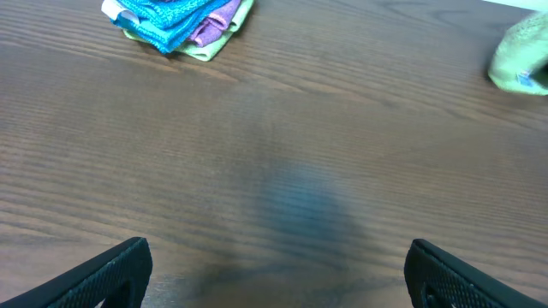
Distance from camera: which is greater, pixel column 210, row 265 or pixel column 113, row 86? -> Pixel column 113, row 86.
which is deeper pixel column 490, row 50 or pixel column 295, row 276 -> Pixel column 490, row 50.
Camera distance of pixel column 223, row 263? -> 19 cm.
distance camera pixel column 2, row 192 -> 19 cm.
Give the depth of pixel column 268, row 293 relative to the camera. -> 18 cm.
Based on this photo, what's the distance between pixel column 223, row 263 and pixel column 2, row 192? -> 16 cm.
